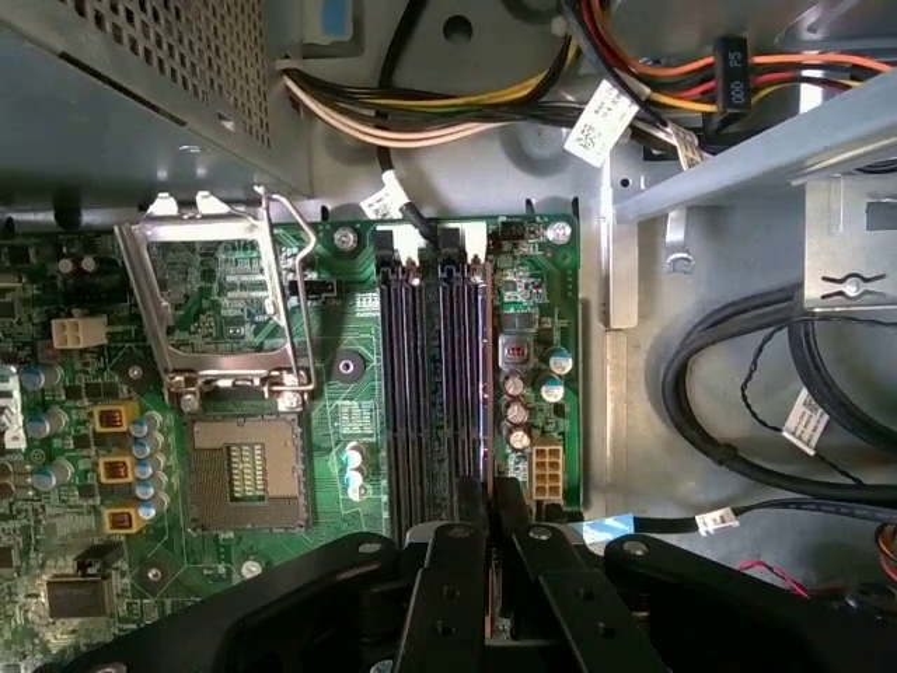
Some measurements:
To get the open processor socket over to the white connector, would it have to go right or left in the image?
Right.
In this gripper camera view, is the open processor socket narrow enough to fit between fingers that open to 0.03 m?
No.
